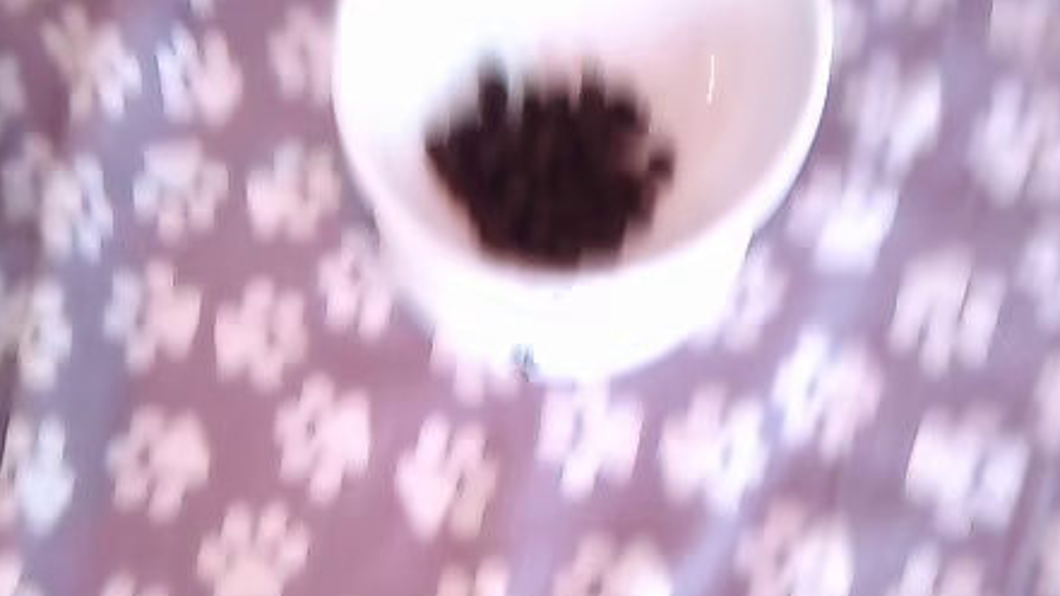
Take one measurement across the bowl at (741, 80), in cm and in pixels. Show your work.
True size: about 12.5 cm
Edge pixels: (337, 122), (818, 122)
Size in pixels = 818 - 337 = 481 px
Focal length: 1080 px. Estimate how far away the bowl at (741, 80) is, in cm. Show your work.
Depth = focal length * true size / size in pixels = 1080 * 12.5 / 481 = 28.1 cm
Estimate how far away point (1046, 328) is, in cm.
32.7
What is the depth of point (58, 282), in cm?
34.1
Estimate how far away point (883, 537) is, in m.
0.312
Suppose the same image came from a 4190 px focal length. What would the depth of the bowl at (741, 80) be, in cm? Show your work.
Depth = focal length * true size / size in pixels = 4190 * 12.5 / 481 = 108.9 cm
